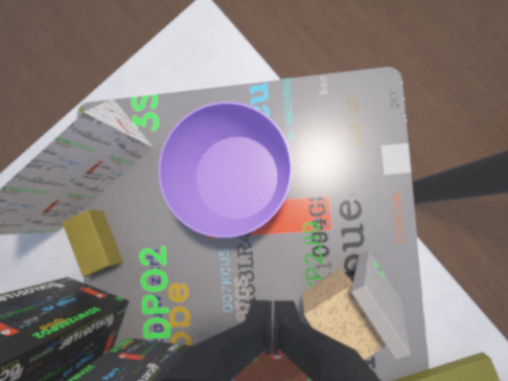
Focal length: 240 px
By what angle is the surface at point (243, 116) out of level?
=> approx. 74°
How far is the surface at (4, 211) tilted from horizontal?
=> approx. 90°
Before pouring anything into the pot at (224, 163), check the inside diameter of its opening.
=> approx. 11.1 centimeters
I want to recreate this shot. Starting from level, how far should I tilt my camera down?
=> approx. 78°
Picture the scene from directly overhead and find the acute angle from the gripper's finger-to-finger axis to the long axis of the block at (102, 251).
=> approx. 65°
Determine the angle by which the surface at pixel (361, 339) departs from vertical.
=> approx. 90°
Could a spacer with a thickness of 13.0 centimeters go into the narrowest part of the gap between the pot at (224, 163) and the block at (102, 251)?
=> no
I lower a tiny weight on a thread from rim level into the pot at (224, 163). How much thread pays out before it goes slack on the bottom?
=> approx. 4.3 centimeters
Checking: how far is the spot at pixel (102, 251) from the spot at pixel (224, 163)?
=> approx. 14.5 centimeters
